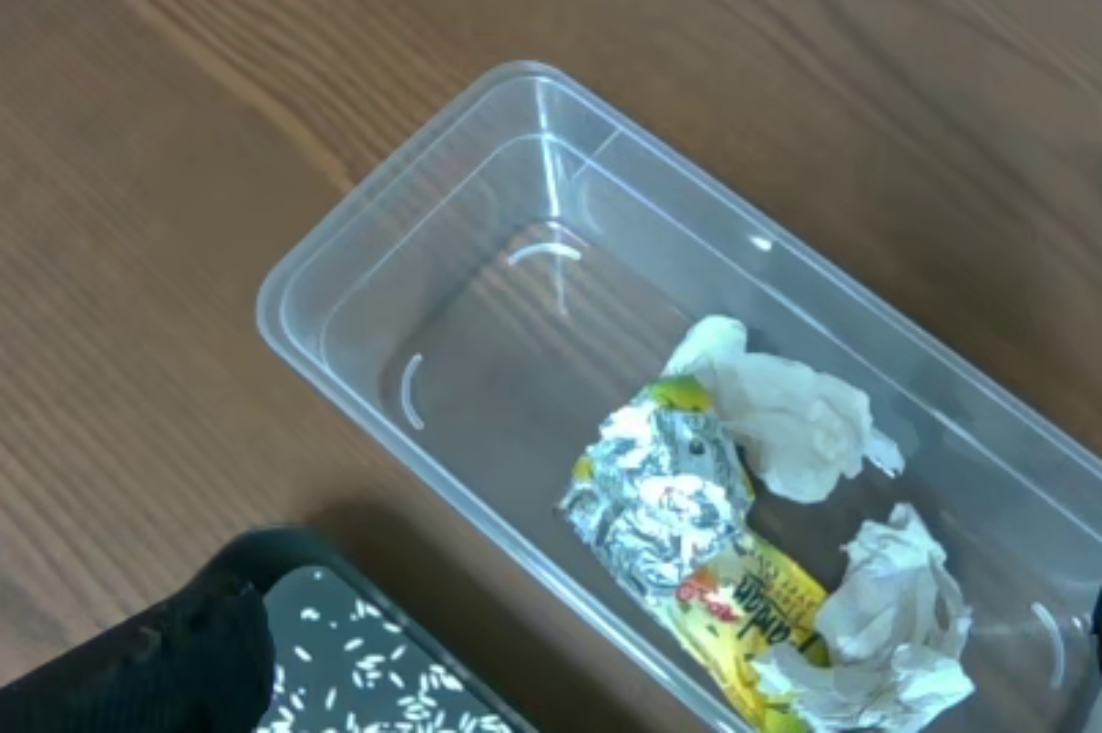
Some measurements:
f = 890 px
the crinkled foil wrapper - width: 6.5 centimetres
